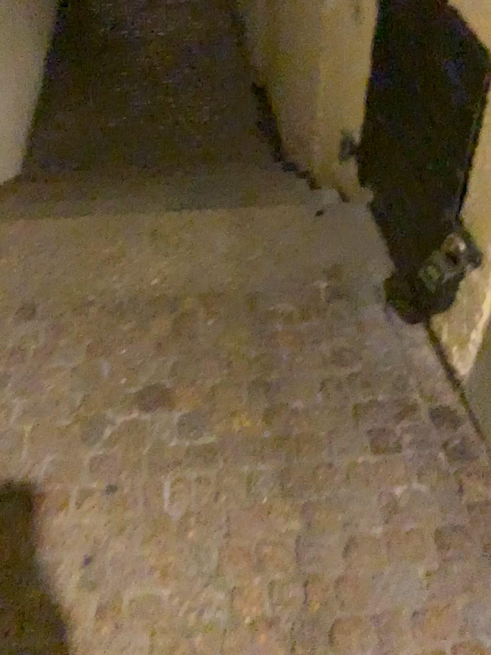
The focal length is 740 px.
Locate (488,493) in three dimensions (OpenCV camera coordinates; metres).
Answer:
(0.44, 0.30, 1.36)

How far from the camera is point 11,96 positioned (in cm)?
350

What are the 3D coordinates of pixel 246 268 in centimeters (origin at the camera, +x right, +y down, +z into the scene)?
(0, -14, 182)

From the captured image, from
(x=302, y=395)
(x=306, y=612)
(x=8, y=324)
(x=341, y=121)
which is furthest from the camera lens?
(x=341, y=121)

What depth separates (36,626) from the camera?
1221mm

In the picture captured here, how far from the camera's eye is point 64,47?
4.83 meters

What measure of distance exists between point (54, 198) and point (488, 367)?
1.40 m

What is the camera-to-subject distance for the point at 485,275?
1.38 metres

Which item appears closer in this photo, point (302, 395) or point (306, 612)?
point (306, 612)

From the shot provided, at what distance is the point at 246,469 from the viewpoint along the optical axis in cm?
142

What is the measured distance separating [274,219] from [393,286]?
39 cm

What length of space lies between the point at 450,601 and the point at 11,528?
76 cm

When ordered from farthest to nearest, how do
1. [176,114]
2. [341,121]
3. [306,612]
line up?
1. [176,114]
2. [341,121]
3. [306,612]

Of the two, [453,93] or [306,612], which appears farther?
[453,93]

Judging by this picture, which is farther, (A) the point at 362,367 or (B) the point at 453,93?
(A) the point at 362,367

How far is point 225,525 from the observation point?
134 centimetres

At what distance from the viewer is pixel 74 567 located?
129cm

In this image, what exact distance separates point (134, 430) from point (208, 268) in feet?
1.64

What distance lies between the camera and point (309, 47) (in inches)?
111

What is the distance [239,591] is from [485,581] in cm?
41

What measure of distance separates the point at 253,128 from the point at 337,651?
10.5 feet

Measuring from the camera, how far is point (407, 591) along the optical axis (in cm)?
125

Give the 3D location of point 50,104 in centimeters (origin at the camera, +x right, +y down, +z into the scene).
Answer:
(-115, -131, 424)
